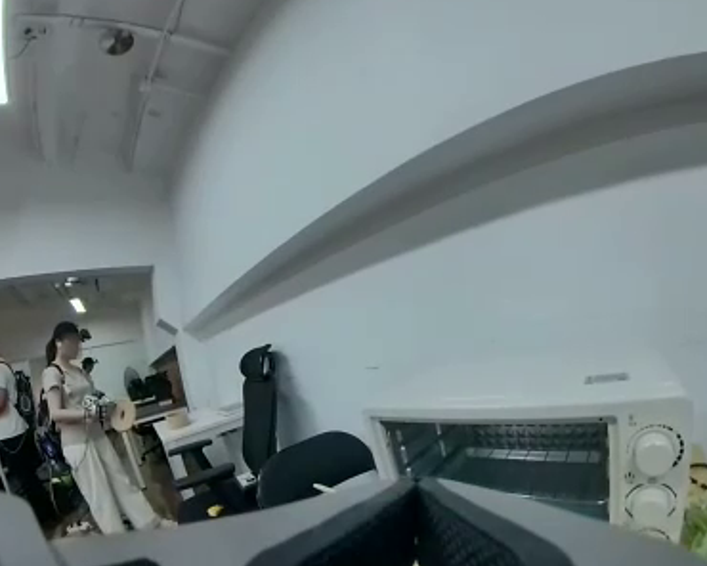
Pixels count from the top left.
(1) What's the z-distance of the spot at pixel <203, 211> from the camera? Answer in meters. Answer in JSON.
Solution: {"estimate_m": 1.96}
(2) Can you tell how far the spot at pixel <255, 387> is from the camera? Answer in meters. Answer in JSON.
Solution: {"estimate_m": 1.43}
(3) Compute the depth of the spot at pixel <354, 408> in camera coordinates. Answer in meters. Answer in JSON.
Solution: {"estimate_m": 1.05}
(4) I'd like the distance from the camera to the spot at pixel <501, 465>. Answer in meters. Answer in JSON.
Solution: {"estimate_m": 0.42}
